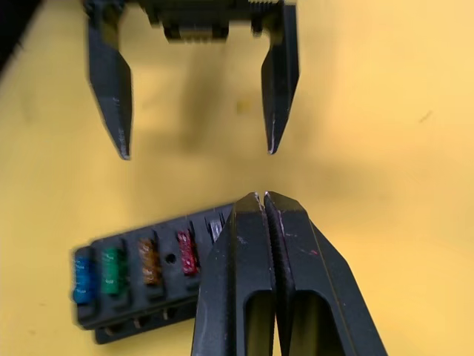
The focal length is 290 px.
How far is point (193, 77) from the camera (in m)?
0.201
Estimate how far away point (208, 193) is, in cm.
16.6
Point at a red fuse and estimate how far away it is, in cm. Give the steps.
Position in the image: (187, 245)
Edges: (184, 230), (191, 275)
Size in the image = √((191 − 184)² + (275 − 230)²) = 46 px
Actual size ≈ 2.0 cm
Depth = focal length × actual size ÷ size in the image = 290 × 2.0 ÷ 46 = 12.6 cm
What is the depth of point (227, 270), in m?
0.065
